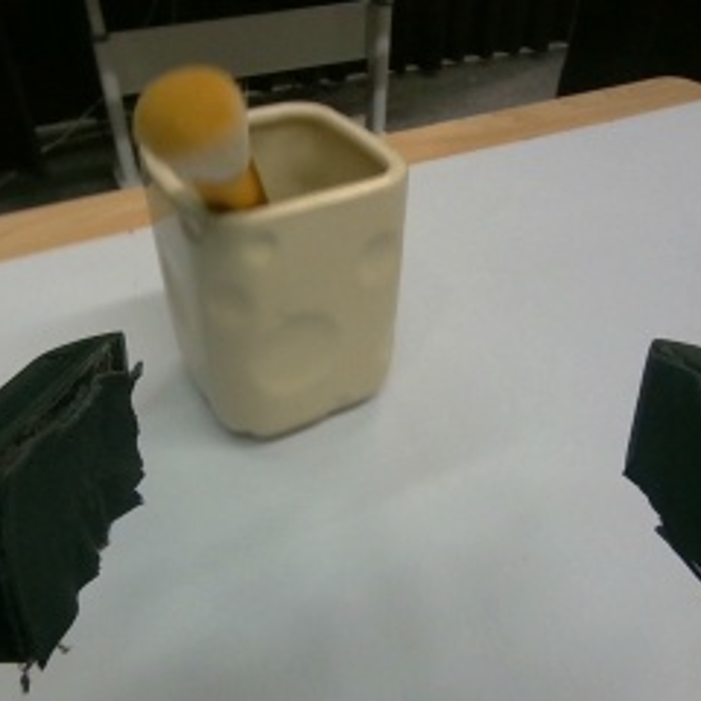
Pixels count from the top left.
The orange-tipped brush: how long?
The object referred to as the orange-tipped brush is roughly 1.5 in long.

